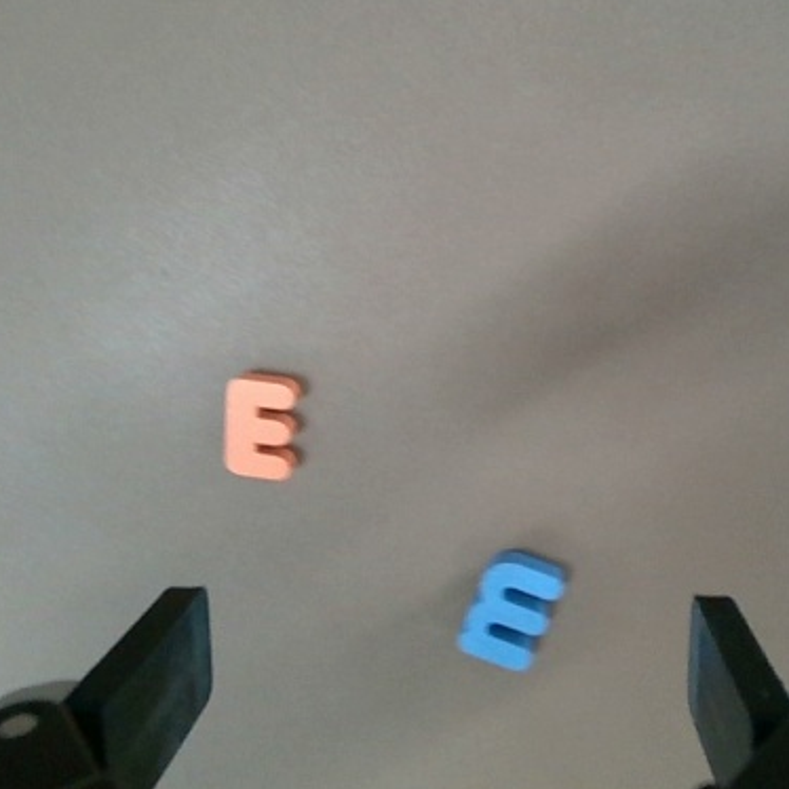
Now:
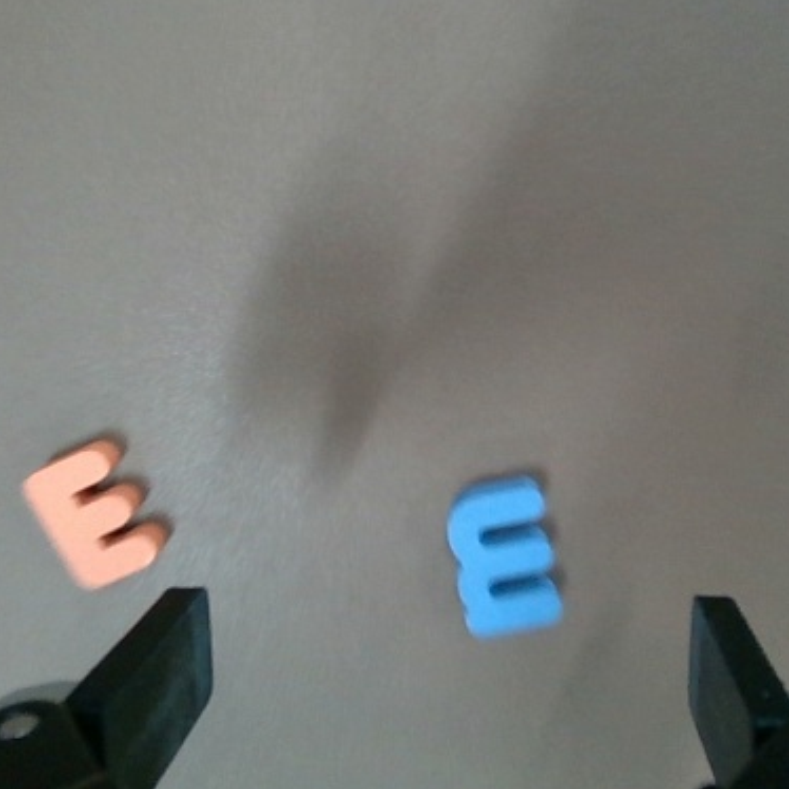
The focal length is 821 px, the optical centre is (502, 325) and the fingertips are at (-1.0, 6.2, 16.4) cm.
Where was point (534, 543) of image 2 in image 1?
[537, 614]
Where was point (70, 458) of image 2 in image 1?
[266, 383]
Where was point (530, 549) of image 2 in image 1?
[532, 616]
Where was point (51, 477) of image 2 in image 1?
[247, 390]
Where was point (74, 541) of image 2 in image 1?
[238, 438]
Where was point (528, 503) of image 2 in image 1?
[549, 585]
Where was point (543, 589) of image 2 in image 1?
[523, 646]
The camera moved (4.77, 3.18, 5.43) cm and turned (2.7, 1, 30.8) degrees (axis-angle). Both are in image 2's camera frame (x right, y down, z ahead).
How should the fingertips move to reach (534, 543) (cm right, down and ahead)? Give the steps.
Same point in image 1: (537, 614)
Lens distortion: small
Without the rotation = (537, 614) rotated by (-2.7, -1, -30.8) degrees = (679, 600)
Parallax in x = 679 - 534 = 145 px
Pixels from centre = 679 - 502 = 177 px
Depth = (focal length · move right - pixels from centre · move ahead) / parallax = (821 · 4.77 - 177 · 5.43) / 145 = (3916.17 - 961.11) / 145 = 2955.06 / 145 = 20.4 cm
Right of the camera = (x - centre x) · depth / focal length = (534 - 502) · 20.4 / 821 = 0.8 cm
Down from the camera = (y - centre y) · depth / focal length = (543 - 325) · 20.4 / 821 = 5.4 cm
Offset = (right, down, depth) - fingertips = (0.8, 5.4, 20.4) - (-1.0, 6.2, 16.4) = (1.8, -0.8, 4.0) cm
Between the fingers? no
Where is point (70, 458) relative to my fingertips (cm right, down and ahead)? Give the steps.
Same point in image 1: (266, 383)
Lens distortion: small
Without the rotation = (266, 383) rotated by (-2.7, -1, -30.8) degrees = (323, 539)
Parallax in x = 323 - 70 = 253 px
Pixels from centre = 323 - 502 = -179 px
Depth = (focal length · move right - pixels from centre · move ahead) / parallax = (821 · 4.77 - (-179) · 5.43) / 253 = (3916.17 - (-971.97)) / 253 = 4888.14 / 253 = 19.3 cm
Right of the camera ≈ -10.3 cm
Down from the camera ≈ 3.2 cm
Offset = (right, down, depth) - fingertips = (-10.3, 3.2, 19.3) - (-1.0, 6.2, 16.4) = (-9.3, -3.0, 2.9) cm
Between the fingers? no
